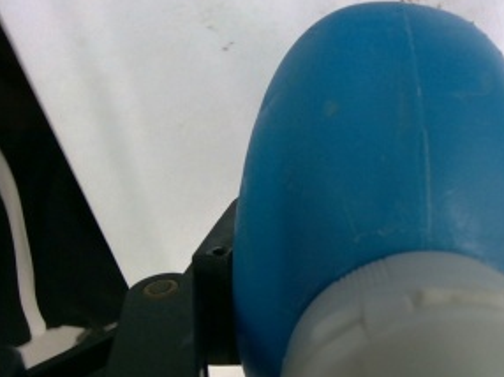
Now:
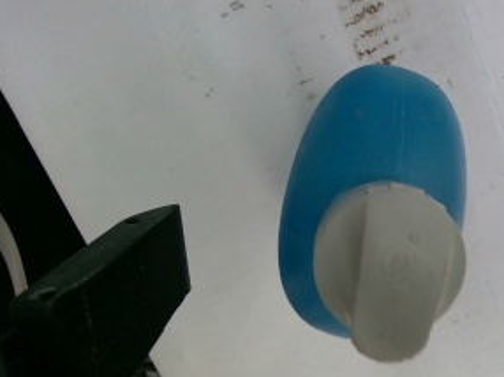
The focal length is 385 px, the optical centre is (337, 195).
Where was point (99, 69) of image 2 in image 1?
[110, 7]
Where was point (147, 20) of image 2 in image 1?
out of view
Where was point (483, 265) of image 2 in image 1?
hidden
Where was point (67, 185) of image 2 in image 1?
[69, 131]
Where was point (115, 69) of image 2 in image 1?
[128, 9]
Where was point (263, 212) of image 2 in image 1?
hidden
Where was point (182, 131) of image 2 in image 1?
[195, 85]
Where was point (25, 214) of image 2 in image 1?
[26, 154]
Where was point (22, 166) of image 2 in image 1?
[24, 104]
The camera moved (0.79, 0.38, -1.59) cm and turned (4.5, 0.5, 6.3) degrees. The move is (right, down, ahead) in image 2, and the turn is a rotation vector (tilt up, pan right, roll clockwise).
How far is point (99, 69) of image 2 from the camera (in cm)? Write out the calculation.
Match in image 1: (110, 7)
Lens distortion: small
With the camera's turn undone = (110, 7) rotated by (-4.5, -0.5, -6.3) degrees = (96, 67)
Parallax in x = 96 - 99 = -3 px, too small to triangulate
Depth: about 24.7 cm
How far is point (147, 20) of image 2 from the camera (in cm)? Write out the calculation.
Match in image 1: out of view, so can't triangulate
Depth: about 24.4 cm
